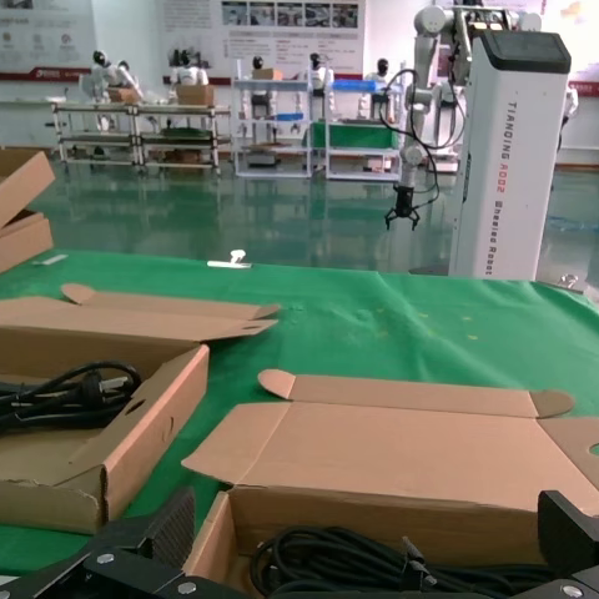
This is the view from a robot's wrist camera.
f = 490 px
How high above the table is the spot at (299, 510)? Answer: Relative to the table, the height of the spot at (299, 510) is 0.034m.
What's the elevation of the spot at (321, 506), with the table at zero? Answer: The spot at (321, 506) is 0.038m above the table.
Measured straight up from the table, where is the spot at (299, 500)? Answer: The spot at (299, 500) is 0.041m above the table.
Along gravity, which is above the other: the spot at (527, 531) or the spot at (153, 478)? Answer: Of the spot at (527, 531) and the spot at (153, 478), the spot at (527, 531) is higher.
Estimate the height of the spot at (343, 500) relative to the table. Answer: Measured up from the table, the spot at (343, 500) is at 0.043m.
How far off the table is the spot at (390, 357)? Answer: Relative to the table, the height of the spot at (390, 357) is 0.000m.
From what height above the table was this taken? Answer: The camera is 0.272m above the table.
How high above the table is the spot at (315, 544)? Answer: Measured up from the table, the spot at (315, 544) is at 0.029m.
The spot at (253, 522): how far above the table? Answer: Relative to the table, the height of the spot at (253, 522) is 0.024m.
